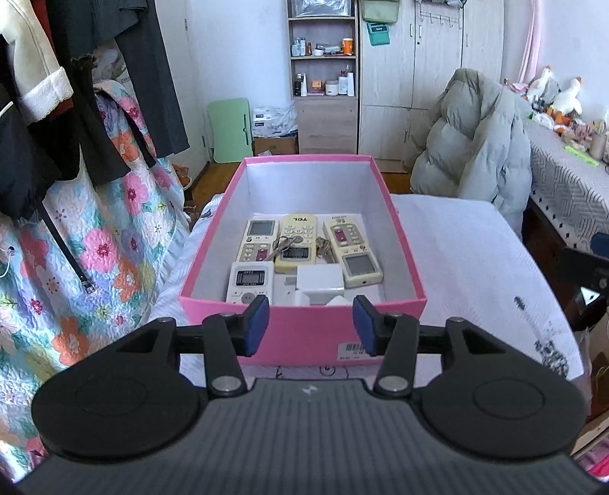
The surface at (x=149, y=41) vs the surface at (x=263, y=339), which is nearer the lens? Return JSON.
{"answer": "surface at (x=263, y=339)"}
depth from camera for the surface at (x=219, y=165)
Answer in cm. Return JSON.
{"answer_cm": 254.7}
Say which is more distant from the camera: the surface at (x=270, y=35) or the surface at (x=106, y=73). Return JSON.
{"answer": "surface at (x=270, y=35)"}
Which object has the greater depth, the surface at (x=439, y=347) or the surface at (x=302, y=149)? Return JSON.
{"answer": "surface at (x=302, y=149)"}
